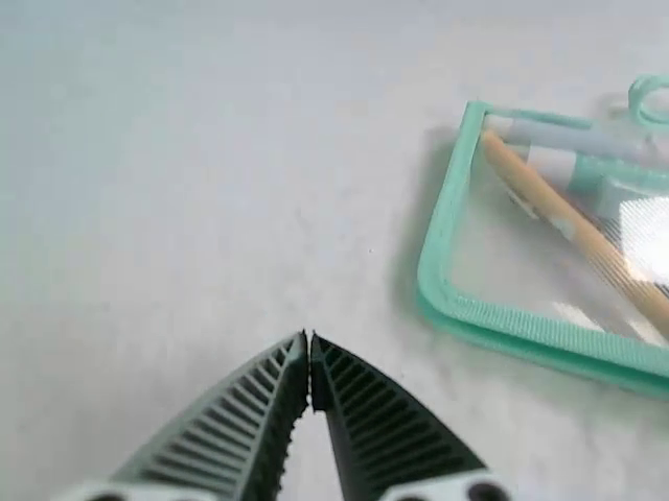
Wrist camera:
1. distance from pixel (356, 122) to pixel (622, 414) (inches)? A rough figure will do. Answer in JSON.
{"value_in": 8}
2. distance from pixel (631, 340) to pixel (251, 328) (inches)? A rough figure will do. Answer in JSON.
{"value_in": 6}
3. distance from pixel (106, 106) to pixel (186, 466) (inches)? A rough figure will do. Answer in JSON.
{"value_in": 11}
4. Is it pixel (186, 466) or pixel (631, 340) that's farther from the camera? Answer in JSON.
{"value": "pixel (631, 340)"}
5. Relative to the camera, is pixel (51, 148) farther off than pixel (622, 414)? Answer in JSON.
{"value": true}
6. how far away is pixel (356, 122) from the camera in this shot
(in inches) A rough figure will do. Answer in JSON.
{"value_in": 11}
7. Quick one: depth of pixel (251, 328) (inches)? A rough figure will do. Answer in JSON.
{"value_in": 8}
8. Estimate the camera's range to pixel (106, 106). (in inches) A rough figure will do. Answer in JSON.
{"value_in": 12}
